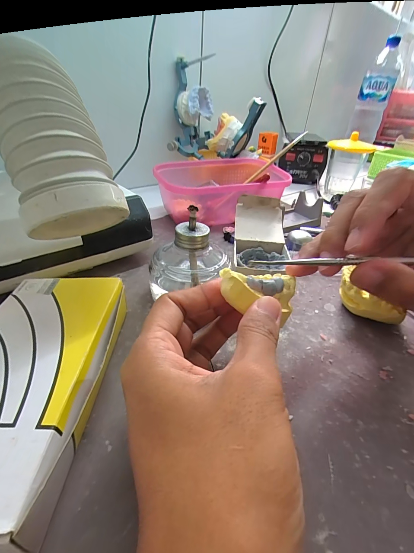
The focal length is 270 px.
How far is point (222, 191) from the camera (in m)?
0.382
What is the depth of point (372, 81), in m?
0.729
